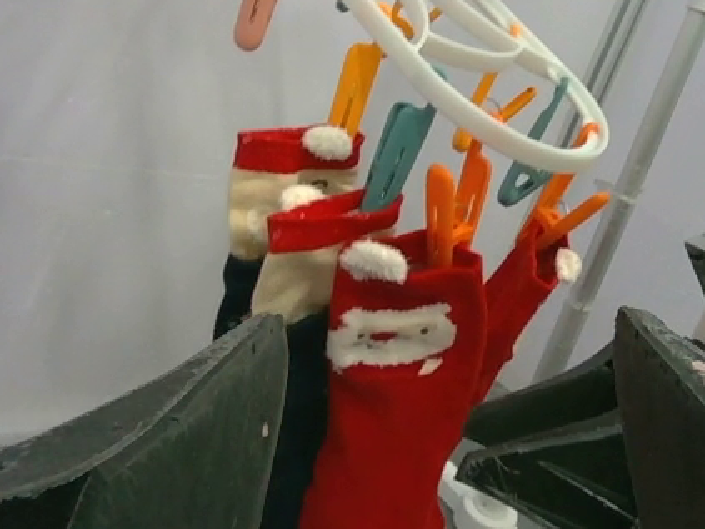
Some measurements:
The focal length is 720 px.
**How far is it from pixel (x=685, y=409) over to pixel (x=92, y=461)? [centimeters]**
7.5cm.

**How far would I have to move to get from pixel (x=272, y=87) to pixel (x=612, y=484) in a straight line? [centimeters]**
47.3cm.

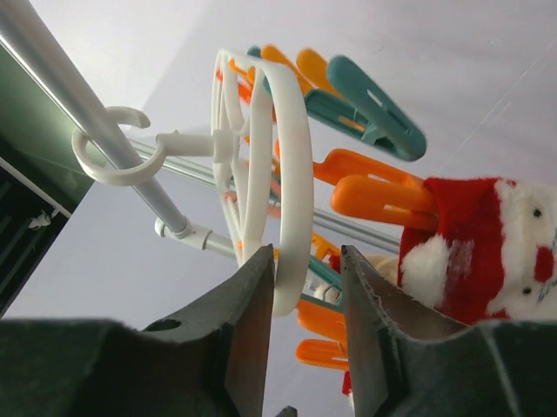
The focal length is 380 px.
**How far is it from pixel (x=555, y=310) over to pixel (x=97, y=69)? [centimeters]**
80.9cm.

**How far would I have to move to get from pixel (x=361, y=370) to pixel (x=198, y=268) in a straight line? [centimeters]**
77.7cm.

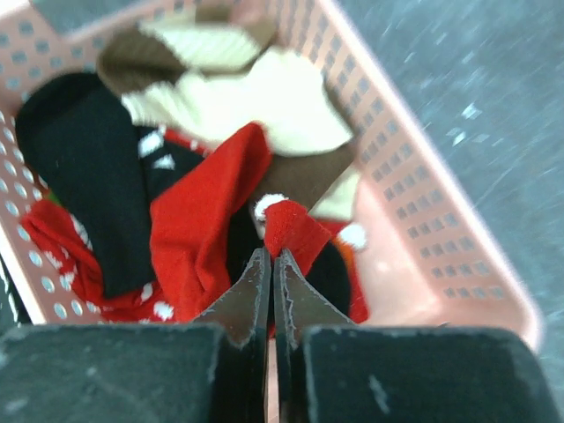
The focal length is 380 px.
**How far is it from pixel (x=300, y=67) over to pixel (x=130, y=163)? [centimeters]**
13.0cm.

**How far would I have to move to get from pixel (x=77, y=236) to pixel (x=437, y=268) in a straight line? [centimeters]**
22.0cm.

